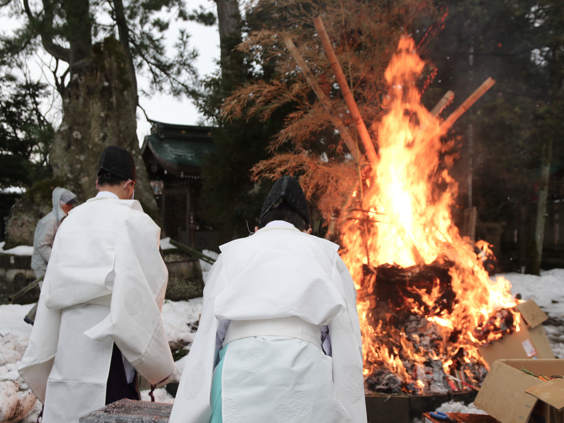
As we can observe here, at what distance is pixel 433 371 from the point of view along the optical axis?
449cm

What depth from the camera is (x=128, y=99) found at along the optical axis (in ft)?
31.7

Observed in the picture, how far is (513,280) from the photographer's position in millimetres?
10623

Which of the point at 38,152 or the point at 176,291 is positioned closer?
the point at 176,291

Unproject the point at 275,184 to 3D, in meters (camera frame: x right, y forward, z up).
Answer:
(-0.03, 2.32, 0.15)

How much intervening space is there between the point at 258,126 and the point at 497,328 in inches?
269

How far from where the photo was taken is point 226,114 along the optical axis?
9905 millimetres

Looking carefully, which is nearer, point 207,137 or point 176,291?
point 176,291

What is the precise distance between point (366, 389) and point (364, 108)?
434 cm

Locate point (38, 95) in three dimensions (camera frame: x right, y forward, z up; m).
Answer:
(-8.51, 14.98, 4.04)

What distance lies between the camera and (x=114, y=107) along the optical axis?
923cm

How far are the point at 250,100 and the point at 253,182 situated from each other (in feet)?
8.53

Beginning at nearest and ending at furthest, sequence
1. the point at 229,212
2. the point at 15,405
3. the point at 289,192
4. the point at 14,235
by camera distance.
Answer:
the point at 289,192 < the point at 15,405 < the point at 14,235 < the point at 229,212

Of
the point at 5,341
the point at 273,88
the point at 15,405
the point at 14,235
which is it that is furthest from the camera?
the point at 14,235

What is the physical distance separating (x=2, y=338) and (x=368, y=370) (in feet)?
13.7

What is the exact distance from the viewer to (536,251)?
35.6 ft

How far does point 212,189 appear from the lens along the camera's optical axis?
11.4m

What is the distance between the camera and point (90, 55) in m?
9.24

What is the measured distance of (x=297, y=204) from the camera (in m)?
2.26

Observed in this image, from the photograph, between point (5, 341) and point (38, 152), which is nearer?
point (5, 341)

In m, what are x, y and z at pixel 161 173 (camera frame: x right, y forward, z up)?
(-4.75, 16.83, 1.52)

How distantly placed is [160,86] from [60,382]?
12.5m

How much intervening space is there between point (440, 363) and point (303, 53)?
485 cm
